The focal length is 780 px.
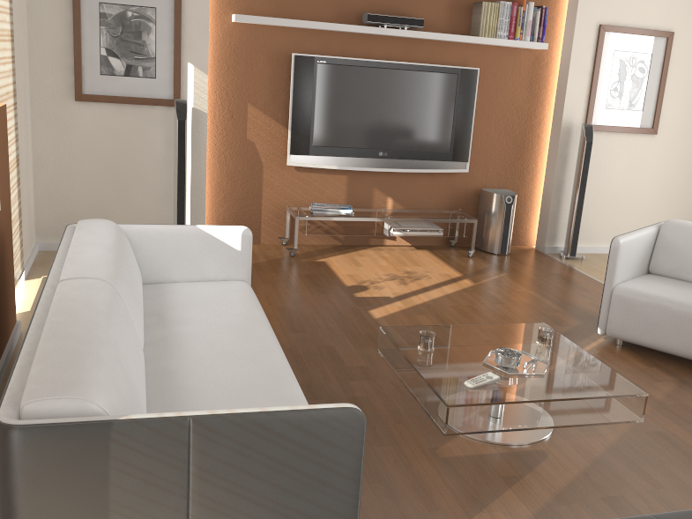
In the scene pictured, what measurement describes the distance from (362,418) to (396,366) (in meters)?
1.49

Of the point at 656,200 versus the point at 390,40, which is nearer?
the point at 390,40

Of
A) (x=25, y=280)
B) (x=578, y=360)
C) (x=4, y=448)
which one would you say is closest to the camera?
(x=4, y=448)

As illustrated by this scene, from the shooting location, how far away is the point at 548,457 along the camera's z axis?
3.23m

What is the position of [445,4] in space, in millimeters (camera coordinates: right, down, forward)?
(821, -2095, 6447)

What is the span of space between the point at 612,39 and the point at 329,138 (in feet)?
8.44

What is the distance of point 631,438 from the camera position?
3452mm

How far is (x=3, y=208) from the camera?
3.83 metres

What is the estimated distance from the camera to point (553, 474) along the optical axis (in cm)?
309

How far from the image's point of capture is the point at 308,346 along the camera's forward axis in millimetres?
4316

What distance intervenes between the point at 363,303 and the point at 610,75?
3261 mm

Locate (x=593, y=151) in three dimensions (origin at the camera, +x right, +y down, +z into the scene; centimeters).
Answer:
(219, -95, 686)

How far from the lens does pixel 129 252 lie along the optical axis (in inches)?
145

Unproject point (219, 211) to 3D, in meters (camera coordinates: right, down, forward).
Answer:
(-1.03, -0.39, 6.42)

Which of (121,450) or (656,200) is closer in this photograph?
(121,450)

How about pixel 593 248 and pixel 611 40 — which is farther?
pixel 593 248

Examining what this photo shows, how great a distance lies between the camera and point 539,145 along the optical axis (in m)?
6.99

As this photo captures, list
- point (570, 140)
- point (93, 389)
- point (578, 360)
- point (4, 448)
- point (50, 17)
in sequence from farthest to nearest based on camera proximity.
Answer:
point (570, 140) → point (50, 17) → point (578, 360) → point (93, 389) → point (4, 448)

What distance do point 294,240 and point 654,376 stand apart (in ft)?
9.81

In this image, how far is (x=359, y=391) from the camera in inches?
148

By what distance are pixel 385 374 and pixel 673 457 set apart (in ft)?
4.67

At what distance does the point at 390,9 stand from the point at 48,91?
2.69 m

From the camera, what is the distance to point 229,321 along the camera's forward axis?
3492mm
